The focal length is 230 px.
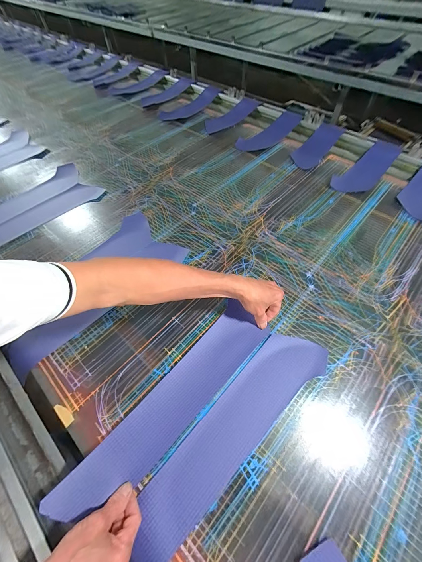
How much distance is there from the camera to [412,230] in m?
0.61

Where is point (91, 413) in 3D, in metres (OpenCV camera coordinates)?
(-0.214, 0.241, 0.414)

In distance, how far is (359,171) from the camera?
0.74 meters

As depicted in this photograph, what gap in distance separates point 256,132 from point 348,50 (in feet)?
3.36

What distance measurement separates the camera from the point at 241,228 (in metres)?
0.65

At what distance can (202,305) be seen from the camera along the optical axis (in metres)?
0.52

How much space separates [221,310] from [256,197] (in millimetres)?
393

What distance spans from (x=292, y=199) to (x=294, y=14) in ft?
5.59

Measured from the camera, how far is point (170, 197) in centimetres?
74.1

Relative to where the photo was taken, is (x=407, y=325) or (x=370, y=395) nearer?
(x=370, y=395)

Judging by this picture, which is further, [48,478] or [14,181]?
[14,181]

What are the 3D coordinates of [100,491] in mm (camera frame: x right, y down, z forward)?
(-160, 306, 330)

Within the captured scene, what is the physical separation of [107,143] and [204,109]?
45.4 centimetres

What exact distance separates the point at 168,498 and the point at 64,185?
2.913 ft

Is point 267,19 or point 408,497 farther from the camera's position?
point 267,19

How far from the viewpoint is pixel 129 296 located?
33.8cm

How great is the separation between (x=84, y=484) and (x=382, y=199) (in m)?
0.94

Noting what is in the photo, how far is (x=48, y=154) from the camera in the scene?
910 millimetres

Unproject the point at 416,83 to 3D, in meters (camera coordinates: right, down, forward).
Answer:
(0.946, -0.903, 1.064)

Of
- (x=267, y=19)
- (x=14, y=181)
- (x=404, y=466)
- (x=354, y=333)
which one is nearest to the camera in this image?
(x=404, y=466)

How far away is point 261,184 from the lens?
2.429 feet

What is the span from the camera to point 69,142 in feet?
3.16

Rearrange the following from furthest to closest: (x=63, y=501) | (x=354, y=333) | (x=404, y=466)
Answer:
(x=354, y=333) → (x=404, y=466) → (x=63, y=501)
